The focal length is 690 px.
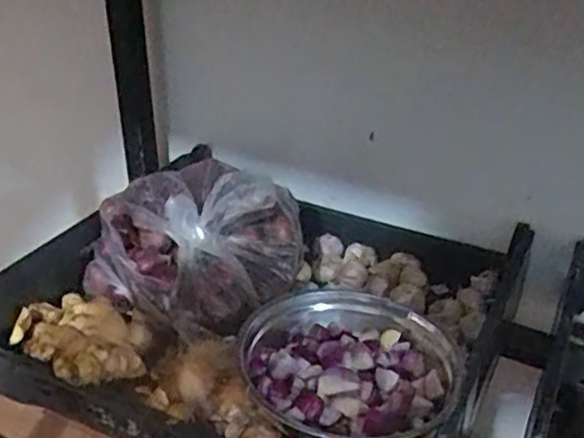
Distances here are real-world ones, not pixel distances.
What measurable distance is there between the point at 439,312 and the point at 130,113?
22.85 inches

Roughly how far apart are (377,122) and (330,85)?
0.499ft

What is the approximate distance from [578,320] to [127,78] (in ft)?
2.49

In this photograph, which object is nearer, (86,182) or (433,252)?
(433,252)

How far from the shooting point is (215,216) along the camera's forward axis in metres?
0.84

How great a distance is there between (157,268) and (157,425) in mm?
237

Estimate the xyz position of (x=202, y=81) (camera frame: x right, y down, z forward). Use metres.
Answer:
(-0.147, -0.225, 1.144)

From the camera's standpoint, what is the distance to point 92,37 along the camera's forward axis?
1076 mm

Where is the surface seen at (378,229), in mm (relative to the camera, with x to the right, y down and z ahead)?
(133, 17, 1054)

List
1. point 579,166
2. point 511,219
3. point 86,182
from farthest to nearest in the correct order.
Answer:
point 86,182 > point 511,219 > point 579,166

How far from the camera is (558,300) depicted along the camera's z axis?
0.98 m

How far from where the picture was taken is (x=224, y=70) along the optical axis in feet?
3.60

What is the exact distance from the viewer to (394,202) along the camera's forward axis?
1.06m

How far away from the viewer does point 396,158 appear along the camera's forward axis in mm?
1100

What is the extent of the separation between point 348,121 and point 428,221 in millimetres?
224

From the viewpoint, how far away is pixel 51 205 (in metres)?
1.40

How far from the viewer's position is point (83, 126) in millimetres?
1220

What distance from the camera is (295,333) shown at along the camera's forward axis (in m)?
0.78

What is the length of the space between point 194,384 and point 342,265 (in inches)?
12.99

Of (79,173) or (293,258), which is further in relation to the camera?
(79,173)

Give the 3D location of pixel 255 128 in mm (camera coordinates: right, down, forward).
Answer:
(-60, -148, 1141)

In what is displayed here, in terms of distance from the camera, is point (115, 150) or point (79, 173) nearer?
point (115, 150)

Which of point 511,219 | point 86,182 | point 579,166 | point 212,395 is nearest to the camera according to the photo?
point 212,395
